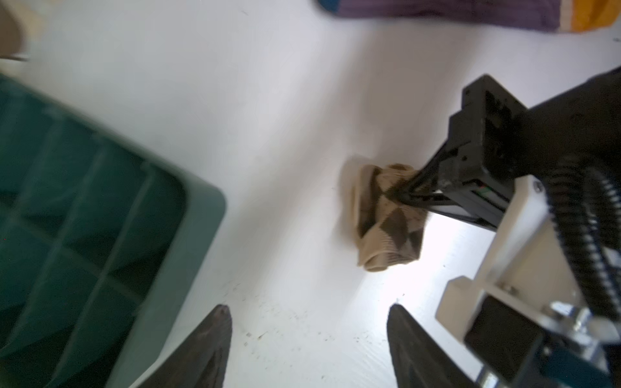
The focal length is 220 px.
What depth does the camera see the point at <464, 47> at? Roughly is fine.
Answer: 25 centimetres
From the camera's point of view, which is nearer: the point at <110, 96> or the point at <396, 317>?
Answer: the point at <396, 317>
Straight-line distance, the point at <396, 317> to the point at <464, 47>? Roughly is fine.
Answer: 30 centimetres
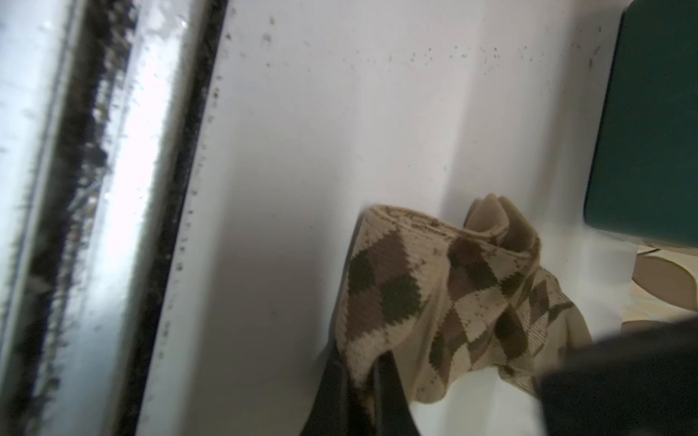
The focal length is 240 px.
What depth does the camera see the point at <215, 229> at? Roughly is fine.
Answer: 7 centimetres
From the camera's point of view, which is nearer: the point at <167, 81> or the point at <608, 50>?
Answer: the point at <167, 81>
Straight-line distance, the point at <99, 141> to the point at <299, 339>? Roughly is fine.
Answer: 8 centimetres
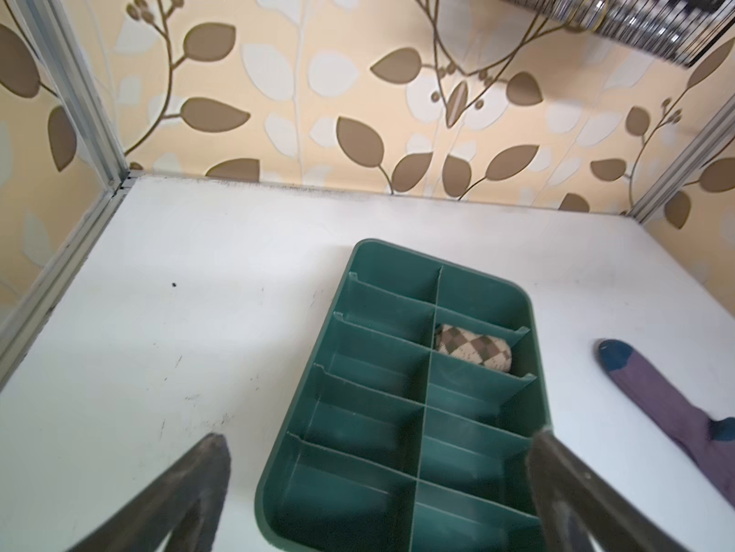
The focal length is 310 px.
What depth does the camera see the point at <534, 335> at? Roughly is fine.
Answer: 35 centimetres
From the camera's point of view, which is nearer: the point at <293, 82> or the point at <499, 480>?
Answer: the point at <499, 480>
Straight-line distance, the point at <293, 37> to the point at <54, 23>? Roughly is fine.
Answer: 31 centimetres
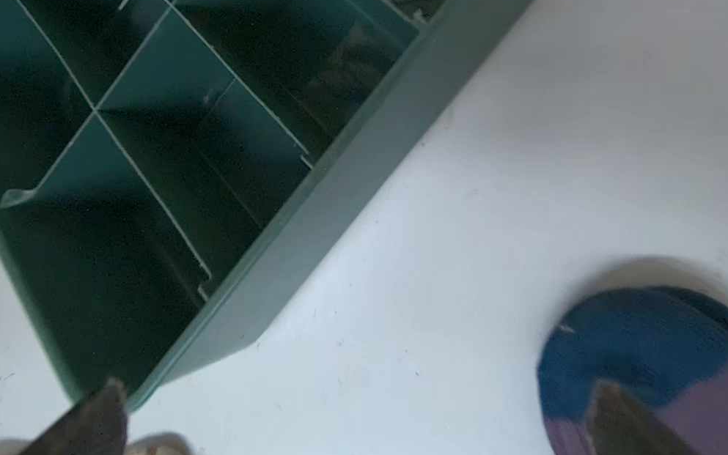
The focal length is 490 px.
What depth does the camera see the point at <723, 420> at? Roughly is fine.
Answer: 18 centimetres
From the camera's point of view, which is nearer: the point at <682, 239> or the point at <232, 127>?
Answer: the point at <682, 239>
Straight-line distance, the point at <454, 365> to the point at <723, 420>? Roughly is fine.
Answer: 9 centimetres
